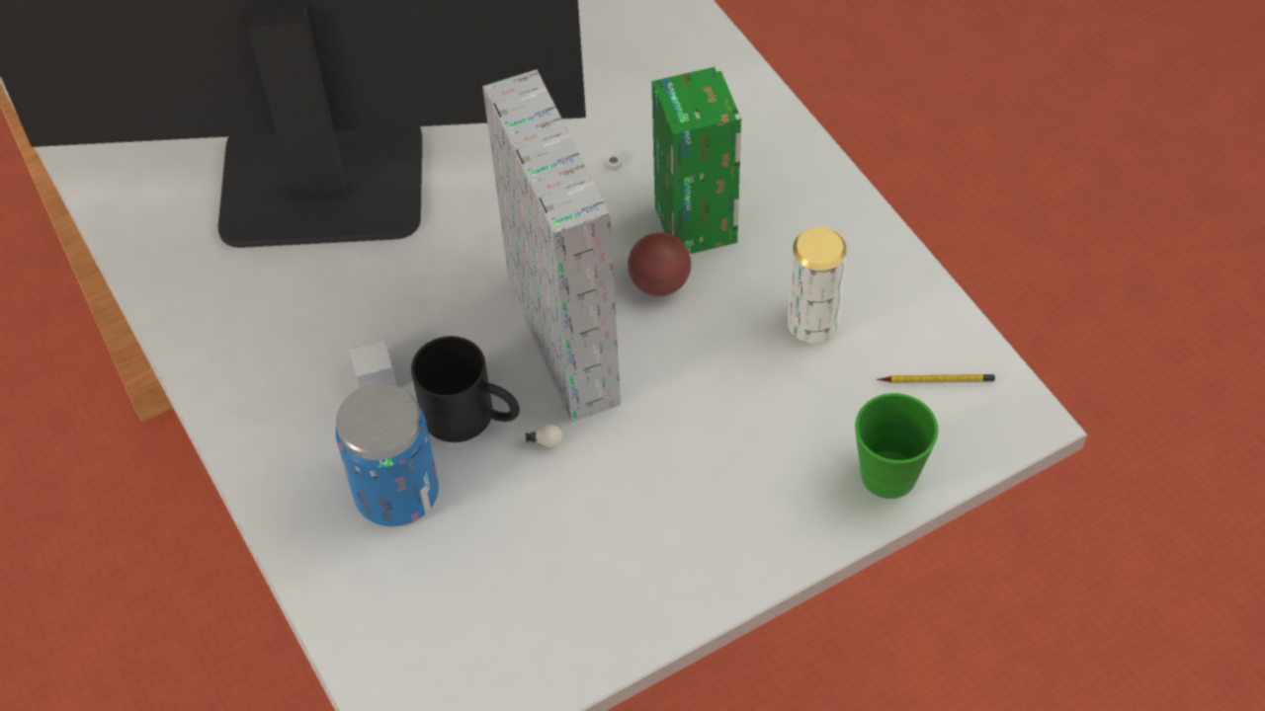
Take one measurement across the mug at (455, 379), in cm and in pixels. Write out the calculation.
True span ≈ 10.5 cm
Edge pixels: (437, 337), (480, 433)
Span in pixels = √((480 − 437)² + (433 − 337)²) = 105 px
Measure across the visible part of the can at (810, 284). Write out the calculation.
True span ≈ 5.2 cm
Edge pixels: (790, 283), (842, 287)
Span in pixels = √((842 − 790)² + (287 − 283)²) = 52 px
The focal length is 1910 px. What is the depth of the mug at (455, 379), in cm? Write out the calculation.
Distance = focal length × true span / span in pixels = 1910 × 10.5 / 105 = 191.0 cm
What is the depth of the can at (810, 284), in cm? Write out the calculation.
Distance = focal length × true span / span in pixels = 1910 × 5.2 / 52 = 191.0 cm
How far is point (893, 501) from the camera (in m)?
1.865
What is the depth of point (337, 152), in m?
2.047
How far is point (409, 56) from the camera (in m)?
1.947
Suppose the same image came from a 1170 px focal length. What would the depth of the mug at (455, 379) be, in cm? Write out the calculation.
Distance = focal length × true span / span in pixels = 1170 × 10.5 / 105 = 117.0 cm
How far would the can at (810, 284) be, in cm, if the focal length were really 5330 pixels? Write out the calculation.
Distance = focal length × true span / span in pixels = 5330 × 5.2 / 52 = 533.0 cm
